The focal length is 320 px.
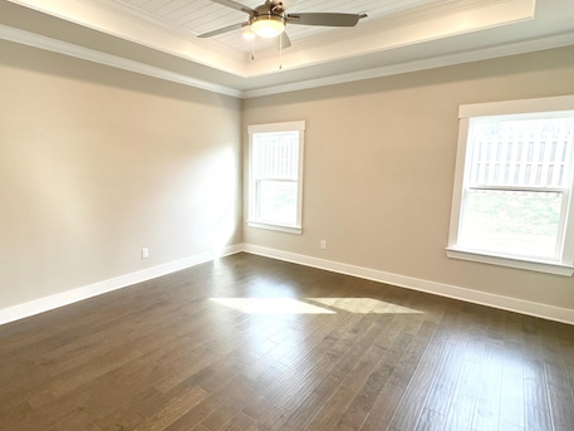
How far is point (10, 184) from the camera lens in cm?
272

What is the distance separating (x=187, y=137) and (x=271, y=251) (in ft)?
7.39

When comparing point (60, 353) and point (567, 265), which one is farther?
point (567, 265)

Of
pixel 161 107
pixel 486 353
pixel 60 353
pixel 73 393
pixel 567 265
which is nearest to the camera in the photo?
pixel 73 393

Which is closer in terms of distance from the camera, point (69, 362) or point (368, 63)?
point (69, 362)

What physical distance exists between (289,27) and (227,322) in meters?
3.18

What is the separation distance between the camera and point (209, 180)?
4838 mm

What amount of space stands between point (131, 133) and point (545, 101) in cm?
431

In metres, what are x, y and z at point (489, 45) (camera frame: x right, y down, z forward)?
(1.96, -1.67, 3.38)

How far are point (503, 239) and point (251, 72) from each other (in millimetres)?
3569

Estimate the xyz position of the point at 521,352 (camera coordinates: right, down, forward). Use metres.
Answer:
(1.88, 1.11, 2.85)

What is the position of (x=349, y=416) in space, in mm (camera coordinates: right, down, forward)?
(361, 1207, 1993)

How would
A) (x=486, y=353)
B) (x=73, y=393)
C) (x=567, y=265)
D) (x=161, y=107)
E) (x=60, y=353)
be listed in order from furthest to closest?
(x=161, y=107)
(x=567, y=265)
(x=486, y=353)
(x=60, y=353)
(x=73, y=393)

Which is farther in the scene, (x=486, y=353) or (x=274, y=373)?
(x=486, y=353)

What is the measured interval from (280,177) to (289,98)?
120 centimetres

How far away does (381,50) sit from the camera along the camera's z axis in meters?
3.45

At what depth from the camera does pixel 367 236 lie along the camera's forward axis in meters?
4.39

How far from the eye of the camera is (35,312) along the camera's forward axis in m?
2.98

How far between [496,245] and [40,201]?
4.76 meters

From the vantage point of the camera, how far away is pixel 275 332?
292 cm

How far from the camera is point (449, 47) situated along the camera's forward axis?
3385mm

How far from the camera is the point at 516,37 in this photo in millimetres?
3164

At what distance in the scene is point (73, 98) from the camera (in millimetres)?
3128
